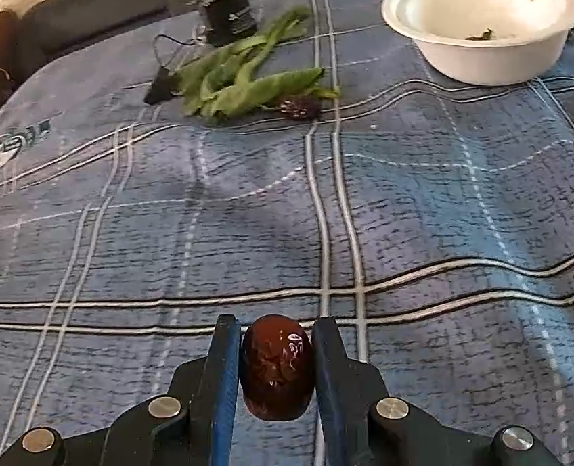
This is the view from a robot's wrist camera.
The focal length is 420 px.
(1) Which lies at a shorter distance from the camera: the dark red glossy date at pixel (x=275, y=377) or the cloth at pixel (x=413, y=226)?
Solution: the dark red glossy date
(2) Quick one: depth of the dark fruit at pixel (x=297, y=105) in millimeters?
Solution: ~266 millimetres
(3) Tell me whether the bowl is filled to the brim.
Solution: No, the bowl looks mostly empty.
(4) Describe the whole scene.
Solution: A dark two-fingered gripper is at a glossy, dark reddish-brown oval item above a blue-grey cloth with pale and dark lines. Farther back are some green leaves with a small dark red lump beside them, and a white bowl is partly in view at the top right.
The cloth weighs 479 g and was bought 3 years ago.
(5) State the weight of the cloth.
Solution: The cloth weighs 479 g.
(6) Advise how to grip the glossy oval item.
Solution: Squeeze gently from both sides.
